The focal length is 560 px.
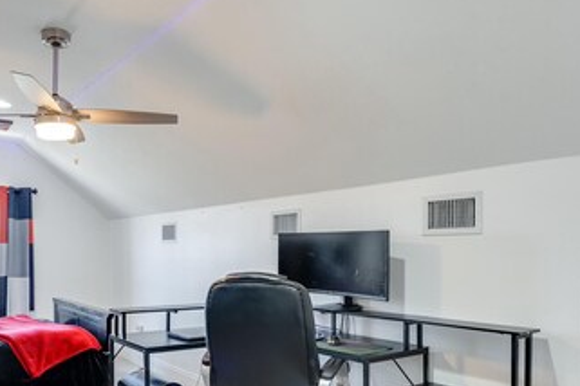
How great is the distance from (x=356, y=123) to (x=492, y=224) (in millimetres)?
814

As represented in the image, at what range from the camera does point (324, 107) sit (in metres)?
3.03

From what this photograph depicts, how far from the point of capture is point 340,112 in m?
3.02

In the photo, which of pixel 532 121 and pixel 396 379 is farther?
pixel 396 379

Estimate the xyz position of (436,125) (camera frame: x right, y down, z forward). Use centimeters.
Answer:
(65, -30, 283)

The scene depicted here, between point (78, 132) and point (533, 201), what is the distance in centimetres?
228

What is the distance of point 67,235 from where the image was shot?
20.5ft

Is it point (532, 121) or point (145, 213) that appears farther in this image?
point (145, 213)

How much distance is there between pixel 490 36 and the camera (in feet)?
7.59

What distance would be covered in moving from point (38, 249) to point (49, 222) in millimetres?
345

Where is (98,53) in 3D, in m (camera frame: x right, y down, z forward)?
(-1.11, -0.80, 3.16)

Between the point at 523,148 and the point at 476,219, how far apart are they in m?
0.40

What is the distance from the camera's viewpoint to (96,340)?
4.01 meters

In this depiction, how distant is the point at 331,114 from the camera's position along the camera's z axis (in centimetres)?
306

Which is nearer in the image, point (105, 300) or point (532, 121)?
point (532, 121)

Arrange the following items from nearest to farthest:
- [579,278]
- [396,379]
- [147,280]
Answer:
[579,278] → [396,379] → [147,280]

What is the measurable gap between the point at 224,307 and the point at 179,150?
1860mm

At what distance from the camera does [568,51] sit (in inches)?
88.9

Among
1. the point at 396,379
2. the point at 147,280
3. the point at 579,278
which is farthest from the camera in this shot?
the point at 147,280

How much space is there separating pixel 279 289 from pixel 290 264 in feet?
3.29

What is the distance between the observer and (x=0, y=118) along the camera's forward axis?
4613mm

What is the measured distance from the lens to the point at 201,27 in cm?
274

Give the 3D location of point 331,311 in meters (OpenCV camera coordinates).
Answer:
(0.22, 0.68, 3.21)
